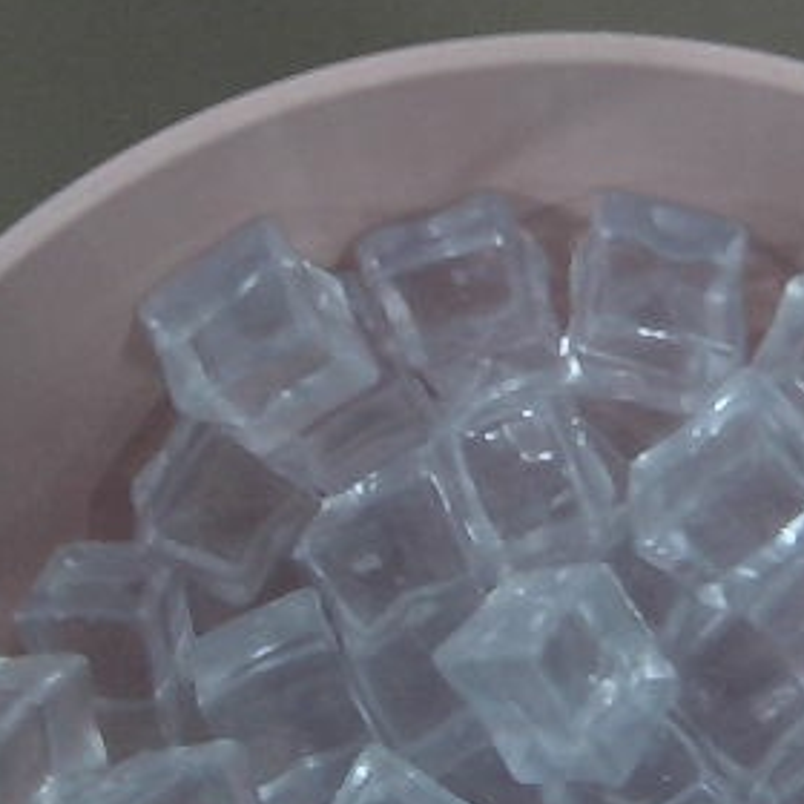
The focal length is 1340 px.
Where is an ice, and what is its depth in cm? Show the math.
Location: (552, 661)
Opposite edges: (500, 586), (630, 768)
Span in the image = sqrt((630 - 500)**2 + (768 - 586)**2) = 224 px
True span ~ 3.0 cm
Distance = focal length * true span / span in the image = 1340 * 3.0 / 224 = 17.9 cm
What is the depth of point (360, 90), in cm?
14.8
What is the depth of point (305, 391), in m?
0.185
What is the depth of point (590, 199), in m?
0.188
